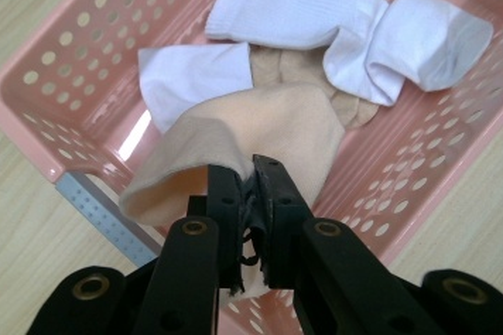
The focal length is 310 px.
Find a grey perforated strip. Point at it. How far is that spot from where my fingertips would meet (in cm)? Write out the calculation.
Where the fingertips would meet: at (242, 185), depth ~ 11.4 cm
Grey perforated strip: at (102, 214), depth ~ 15.0 cm
Forward = object depth - fingertip depth = 15.0 - 11.4 = 3.6 cm
Right of the fingertips ~ -6.5 cm
Down from the fingertips ~ 1.6 cm
Total distance = sqrt(forward**2 + right**2 + down**2) = sqrt(3.6**2 + (-6.5)**2 + 1.6**2) = 7.6 cm
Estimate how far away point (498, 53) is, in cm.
19.1
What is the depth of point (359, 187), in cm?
21.7
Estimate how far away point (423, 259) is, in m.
0.216
